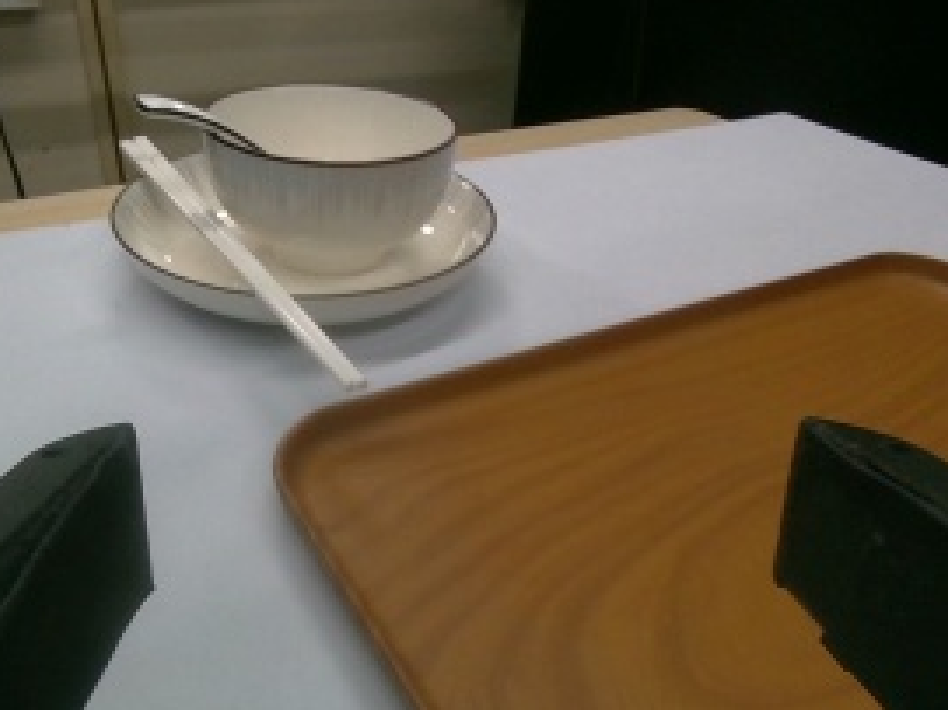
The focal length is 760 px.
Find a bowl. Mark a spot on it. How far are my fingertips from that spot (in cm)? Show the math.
Where the fingertips would meet: at (458, 452), depth: about 11.2 cm
Bowl: at (334, 194), depth: about 30.1 cm
Ahead = object depth - fingertip depth = 30.1 - 11.2 = 18.9 cm
Right of the fingertips: about -3.1 cm
Down from the fingertips: about -9.2 cm
Total distance = sqrt(ahead^2 + right^2 + down^2) = sqrt(18.9^2 + (-3.1)^2 + (-9.2)^2) = 21.2 cm
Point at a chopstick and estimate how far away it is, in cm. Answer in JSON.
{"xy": [236, 253], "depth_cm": 31.0}
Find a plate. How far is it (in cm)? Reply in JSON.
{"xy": [204, 288], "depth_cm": 29.9}
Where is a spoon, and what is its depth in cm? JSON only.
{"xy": [159, 106], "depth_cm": 29.3}
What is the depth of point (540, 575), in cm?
22.1
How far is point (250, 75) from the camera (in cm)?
149.7
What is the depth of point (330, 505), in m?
0.24
